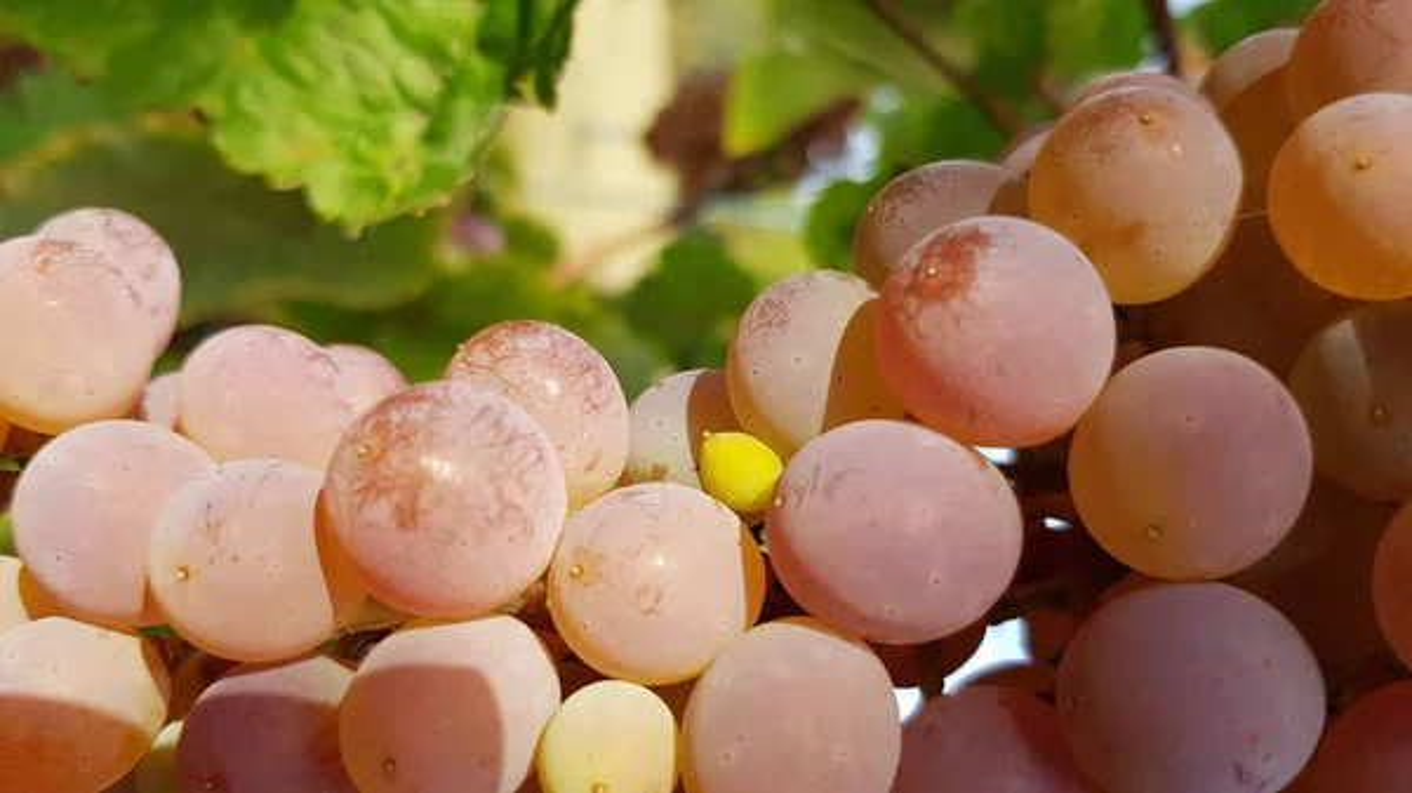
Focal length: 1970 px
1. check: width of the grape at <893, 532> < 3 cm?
yes
